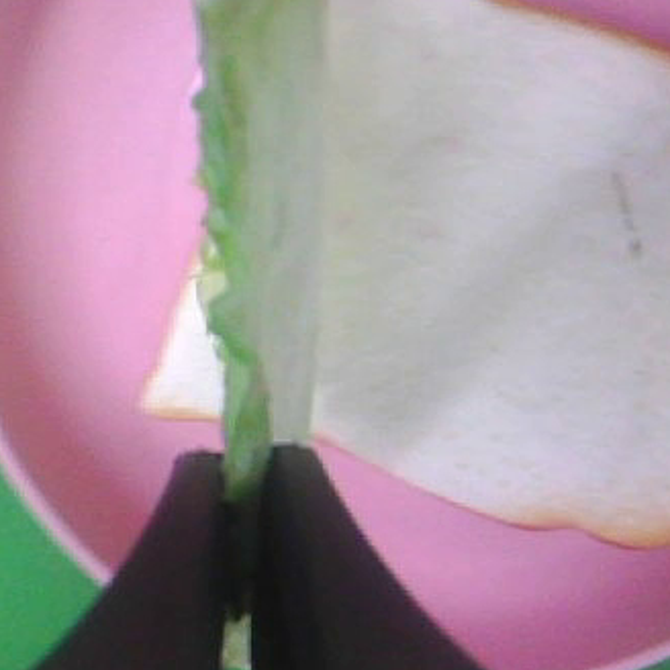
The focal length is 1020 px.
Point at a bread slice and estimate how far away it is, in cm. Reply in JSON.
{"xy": [601, 270], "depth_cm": 20.5}
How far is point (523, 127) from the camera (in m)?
0.203
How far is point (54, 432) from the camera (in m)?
0.229
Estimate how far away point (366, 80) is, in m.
0.204
